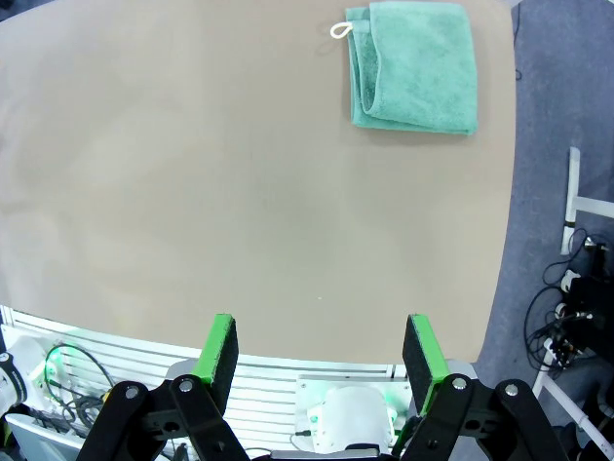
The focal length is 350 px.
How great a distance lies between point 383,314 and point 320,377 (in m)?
0.255

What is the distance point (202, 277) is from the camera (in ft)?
1.640

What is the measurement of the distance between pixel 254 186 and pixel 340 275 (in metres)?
0.172

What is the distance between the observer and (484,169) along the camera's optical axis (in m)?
0.462

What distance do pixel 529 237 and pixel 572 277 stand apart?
313 mm

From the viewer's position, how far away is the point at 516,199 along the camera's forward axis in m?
1.349

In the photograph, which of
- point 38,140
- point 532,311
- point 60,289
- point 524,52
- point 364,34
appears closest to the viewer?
point 364,34

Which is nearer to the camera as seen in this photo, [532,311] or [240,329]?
[240,329]

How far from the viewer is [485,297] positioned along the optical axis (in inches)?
19.39

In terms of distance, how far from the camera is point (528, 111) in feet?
4.206

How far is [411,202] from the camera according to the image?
473 mm

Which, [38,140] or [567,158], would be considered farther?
[567,158]

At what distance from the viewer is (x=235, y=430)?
2.321 feet

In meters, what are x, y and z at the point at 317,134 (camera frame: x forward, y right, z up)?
(0.463, 0.014, 0.128)

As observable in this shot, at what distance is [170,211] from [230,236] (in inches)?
3.85

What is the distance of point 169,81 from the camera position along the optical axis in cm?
45.5

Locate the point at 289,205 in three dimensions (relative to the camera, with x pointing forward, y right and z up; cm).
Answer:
(47.9, -2.3, 3.4)

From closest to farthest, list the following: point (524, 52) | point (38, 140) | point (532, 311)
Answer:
point (38, 140) < point (524, 52) < point (532, 311)

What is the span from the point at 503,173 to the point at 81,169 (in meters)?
0.649

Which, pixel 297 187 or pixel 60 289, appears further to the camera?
pixel 60 289

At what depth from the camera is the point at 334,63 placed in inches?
17.60

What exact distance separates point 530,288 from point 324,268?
138.3 centimetres

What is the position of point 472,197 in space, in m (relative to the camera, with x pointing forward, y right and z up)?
(0.469, 0.237, 0.048)
